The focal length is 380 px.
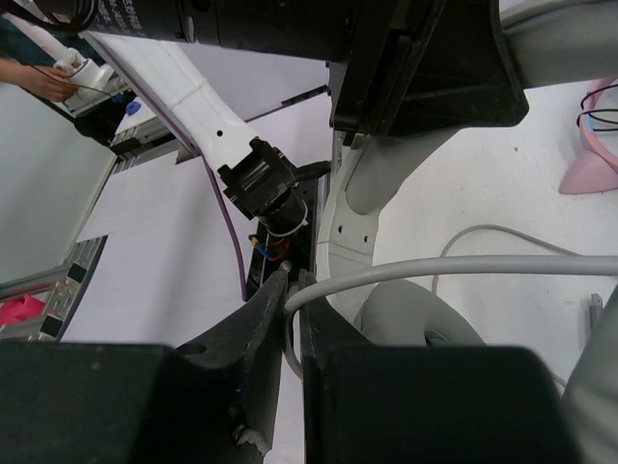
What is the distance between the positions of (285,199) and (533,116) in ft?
1.06

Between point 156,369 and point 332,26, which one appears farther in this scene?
point 332,26

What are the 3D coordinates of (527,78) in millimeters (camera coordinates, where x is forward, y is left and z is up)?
(163, -95, 69)

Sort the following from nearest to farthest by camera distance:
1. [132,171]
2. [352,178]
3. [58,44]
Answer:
[352,178], [132,171], [58,44]

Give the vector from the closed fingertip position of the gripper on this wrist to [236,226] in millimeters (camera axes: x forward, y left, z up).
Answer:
(457, 111, 34)

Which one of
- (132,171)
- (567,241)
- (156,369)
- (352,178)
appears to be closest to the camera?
(156,369)

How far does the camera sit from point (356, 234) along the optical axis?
0.680 ft

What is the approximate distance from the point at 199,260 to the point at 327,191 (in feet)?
0.76

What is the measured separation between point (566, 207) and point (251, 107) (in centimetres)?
58.3

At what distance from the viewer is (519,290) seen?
358mm

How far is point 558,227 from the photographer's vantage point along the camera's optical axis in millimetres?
374

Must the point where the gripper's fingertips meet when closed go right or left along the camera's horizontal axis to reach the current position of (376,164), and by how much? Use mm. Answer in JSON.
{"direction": "right", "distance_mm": 41}

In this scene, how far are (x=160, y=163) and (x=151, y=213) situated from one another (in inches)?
6.16

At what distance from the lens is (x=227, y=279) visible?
1.798 feet

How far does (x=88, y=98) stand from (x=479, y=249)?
1.30m

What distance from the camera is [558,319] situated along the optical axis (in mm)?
330

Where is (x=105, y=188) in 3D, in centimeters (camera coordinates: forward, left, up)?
(91.7, 49.7, 12.1)

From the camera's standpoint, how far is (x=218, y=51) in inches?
26.23

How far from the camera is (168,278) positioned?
611mm

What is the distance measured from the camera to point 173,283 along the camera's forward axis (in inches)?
23.55

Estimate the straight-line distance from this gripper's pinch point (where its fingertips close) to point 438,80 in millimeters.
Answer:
104

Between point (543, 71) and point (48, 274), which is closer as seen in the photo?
point (543, 71)

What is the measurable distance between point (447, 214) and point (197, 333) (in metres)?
0.36

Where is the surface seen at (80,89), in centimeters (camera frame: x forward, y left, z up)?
(118.8, 72.7, 47.1)

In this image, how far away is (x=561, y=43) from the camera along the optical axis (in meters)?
0.14

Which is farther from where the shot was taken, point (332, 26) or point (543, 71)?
point (543, 71)

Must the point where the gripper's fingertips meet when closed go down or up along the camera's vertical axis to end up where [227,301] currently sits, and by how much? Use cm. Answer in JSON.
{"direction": "down", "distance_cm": 7.1}
